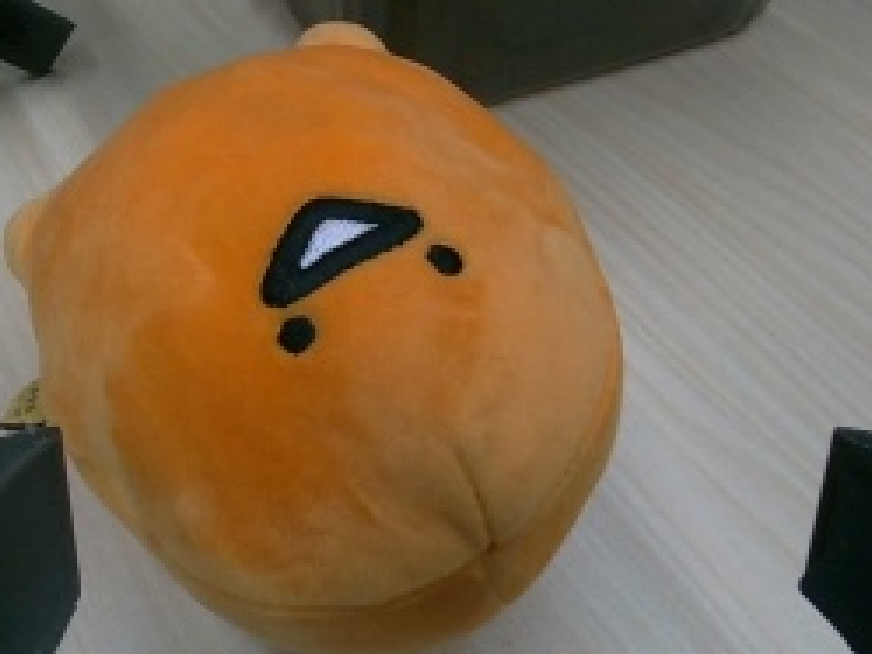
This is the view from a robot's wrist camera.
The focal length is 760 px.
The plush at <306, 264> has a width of 10.5 cm.
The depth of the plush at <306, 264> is 12.3 cm.
